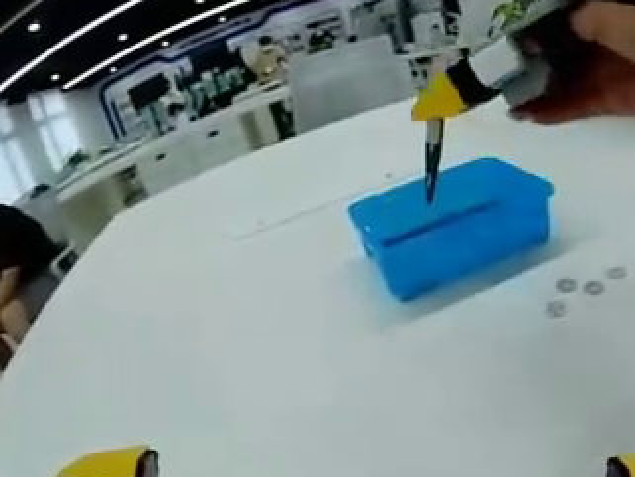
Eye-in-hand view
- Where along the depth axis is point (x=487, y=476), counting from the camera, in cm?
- about 18.4cm
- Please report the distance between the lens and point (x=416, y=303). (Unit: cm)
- about 33.6cm
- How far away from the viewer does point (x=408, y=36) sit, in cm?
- about 400.4cm
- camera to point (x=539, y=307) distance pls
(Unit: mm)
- about 278mm
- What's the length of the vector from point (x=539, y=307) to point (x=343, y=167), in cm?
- about 50.6cm
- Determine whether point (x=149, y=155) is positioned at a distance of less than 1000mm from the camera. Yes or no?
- no
